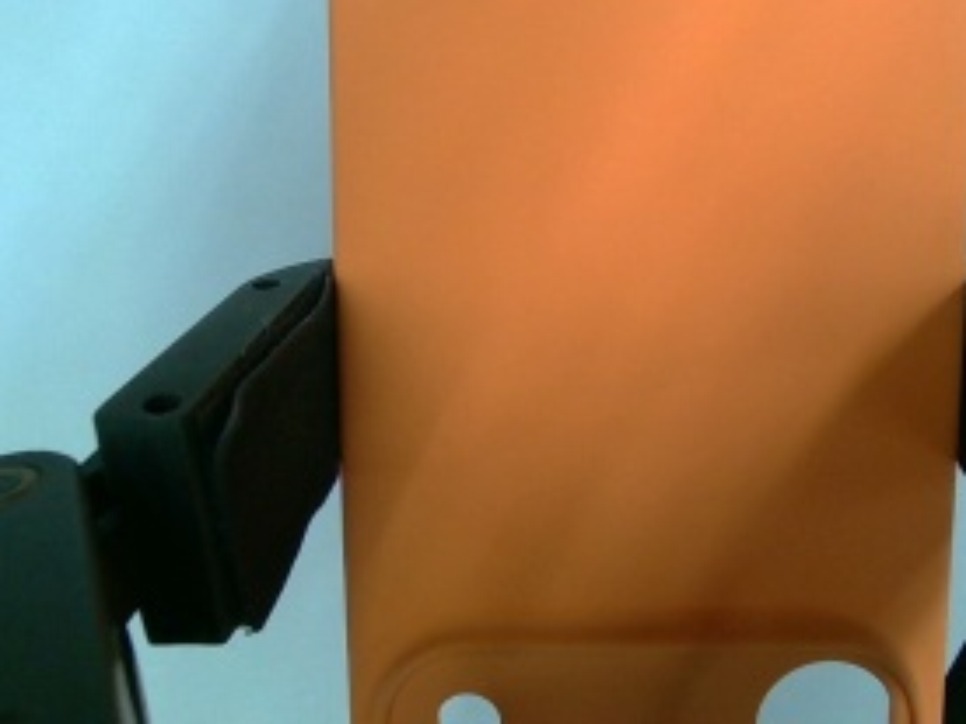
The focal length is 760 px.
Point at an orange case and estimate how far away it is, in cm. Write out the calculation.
Location: (652, 68)
Endpoints: (344, 304), (960, 304)
Apparent size = 960 - 344 = 616 px
Actual size: about 6.8 cm
Depth = focal length * actual size / apparent size = 760 * 6.8 / 616 = 8.4 cm
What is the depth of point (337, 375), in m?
0.09
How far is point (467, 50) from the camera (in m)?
0.08
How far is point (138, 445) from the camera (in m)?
0.06
